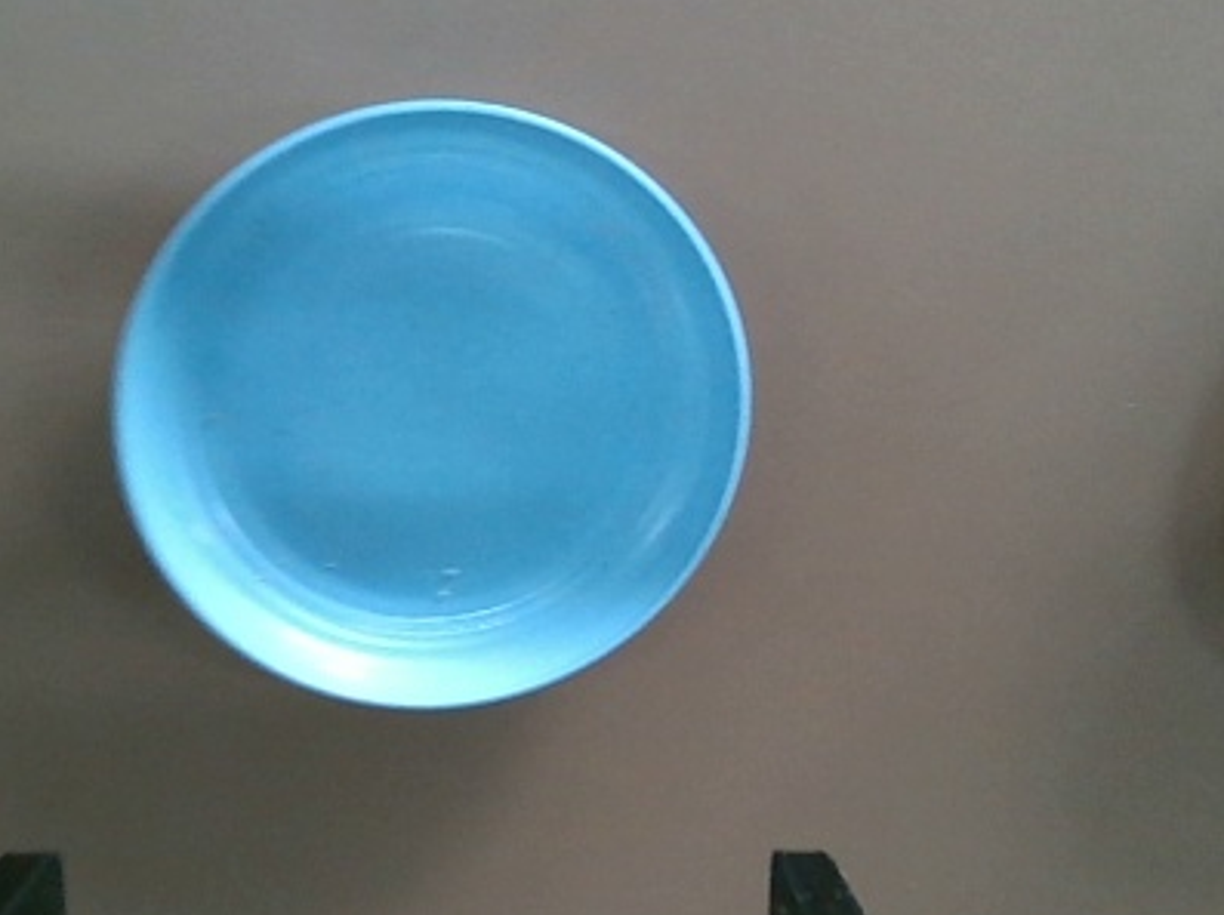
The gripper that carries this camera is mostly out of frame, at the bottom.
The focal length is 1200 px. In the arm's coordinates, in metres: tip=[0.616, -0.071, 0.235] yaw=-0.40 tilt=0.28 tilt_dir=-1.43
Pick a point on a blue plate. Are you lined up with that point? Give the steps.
Blue plate: pixel (436, 395)
Spot straight below the gripper: (353, 387)
Error right in the picture ≈ 0.026 m
Error up in the picture ≈ -0.005 m
Picture right, in the arm's axes = (cos(yaw), sin(yaw)) = (cos(-0.40), sin(-0.40)) = (0.921, -0.389)
Picture up, in the arm's axes = (-sin(yaw), cos(yaw)) = (0.389, 0.921)
Move = error right · picture right + error up · picture up = 0.026 · (0.921, -0.389) + (-0.005) · (0.389, 0.921) = (0.022, -0.015) m
Target = tip + move = (0.616, -0.071) + (0.022, -0.015) = (0.638, -0.086) m
Length of the move = √(0.022² + (-0.015)²) = 0.027 m
Lined up (within 0.02 m)? 0.027 ≥ 0.02, so no
